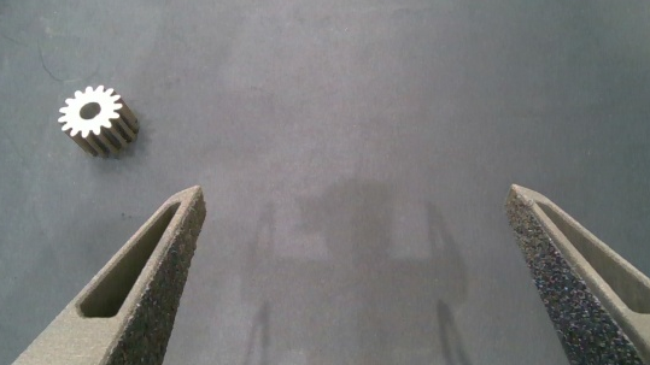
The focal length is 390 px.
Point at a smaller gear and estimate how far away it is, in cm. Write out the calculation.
Pixel: (98, 118)
Endpoints: (77, 142), (121, 98)
Size in the image = √((121 − 77)² + (142 − 98)²) = 62 px
Actual size ≈ 4.1 cm
Depth = focal length × actual size / size in the image = 390 × 4.1 / 62 = 25.8 cm
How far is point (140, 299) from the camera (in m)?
0.080
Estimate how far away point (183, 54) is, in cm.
30.6
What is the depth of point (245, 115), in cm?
28.2
